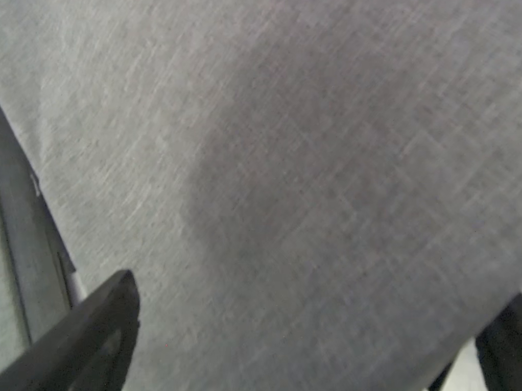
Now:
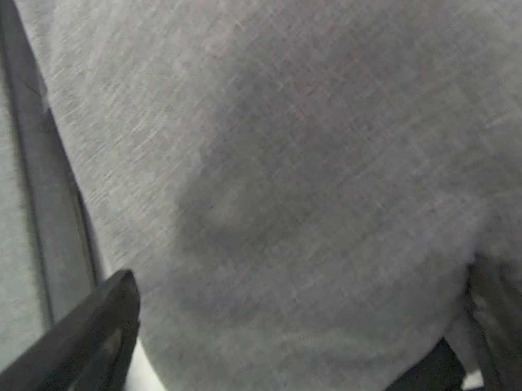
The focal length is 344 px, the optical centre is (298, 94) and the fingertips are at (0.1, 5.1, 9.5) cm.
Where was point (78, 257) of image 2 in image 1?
[49, 267]
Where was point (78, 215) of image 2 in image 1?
[48, 233]
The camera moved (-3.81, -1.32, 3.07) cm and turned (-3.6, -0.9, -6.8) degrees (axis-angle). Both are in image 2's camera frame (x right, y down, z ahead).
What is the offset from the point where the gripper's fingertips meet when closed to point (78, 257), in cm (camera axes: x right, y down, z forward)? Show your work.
In image 1: (49, 267)
Lens distortion: small
With the camera's turn undone = (49, 267) rotated by (3.6, 0.9, 6.8) degrees = (47, 210)
Parallax in y = 210 - 257 = -47 px
Pixels from centre = 210 - 94 = 116 px
Depth = (focal length · move down - pixels from centre · move ahead) / parallax = (344 · (-1.32) - 116 · 3.07) / (-47) = (-454.08 - 356.12) / (-47) = -810.2 / (-47) = 17.2 cm
Right of the camera ≈ -11.0 cm
Down from the camera ≈ 7.6 cm
Offset = (right, down, depth) - fingertips = (-11.0, 7.6, 17.2) - (0.1, 5.1, 9.5) = (-11.1, 2.5, 7.7) cm
If I closed now, would that point be between the fingertips? no
